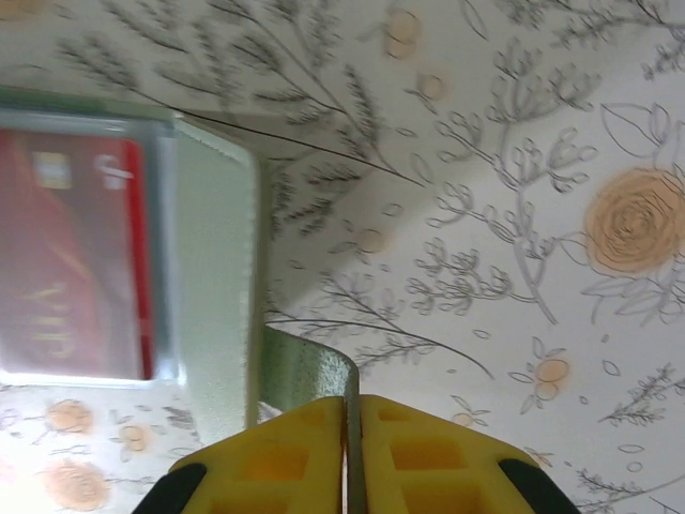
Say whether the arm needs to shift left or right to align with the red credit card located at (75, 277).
left
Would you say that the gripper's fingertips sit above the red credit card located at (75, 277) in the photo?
no
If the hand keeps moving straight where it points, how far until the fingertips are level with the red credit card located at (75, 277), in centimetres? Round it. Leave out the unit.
5
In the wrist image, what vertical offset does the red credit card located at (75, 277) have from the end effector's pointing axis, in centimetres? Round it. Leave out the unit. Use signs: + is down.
-1
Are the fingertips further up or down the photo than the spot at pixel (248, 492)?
up
